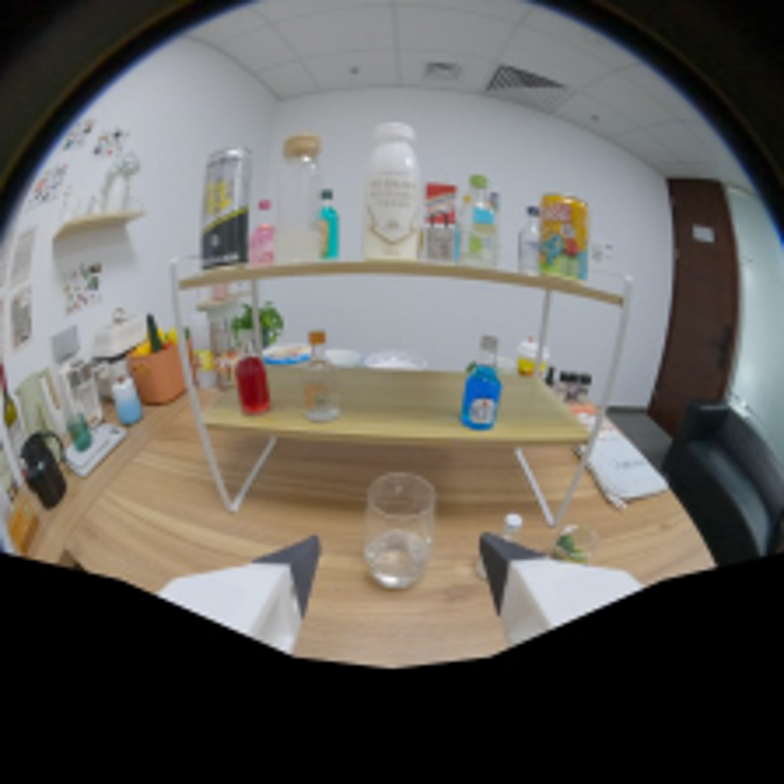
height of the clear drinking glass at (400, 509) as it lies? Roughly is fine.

It's 5 inches tall.

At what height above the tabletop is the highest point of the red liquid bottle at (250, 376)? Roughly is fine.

It reaches 9 inches.

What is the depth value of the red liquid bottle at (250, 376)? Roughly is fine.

Somewhere near 12 inches.

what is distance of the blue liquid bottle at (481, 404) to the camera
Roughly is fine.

12 inches, roughly.

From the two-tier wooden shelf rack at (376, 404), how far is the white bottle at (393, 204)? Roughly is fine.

Straight line: 9 inches.

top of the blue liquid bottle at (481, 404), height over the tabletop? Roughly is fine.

Its top is 10 inches up.

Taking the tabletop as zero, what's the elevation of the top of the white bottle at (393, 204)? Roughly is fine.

Its top is 18 inches up.

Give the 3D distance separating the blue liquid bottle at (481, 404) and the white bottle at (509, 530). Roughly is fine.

roughly 5 inches

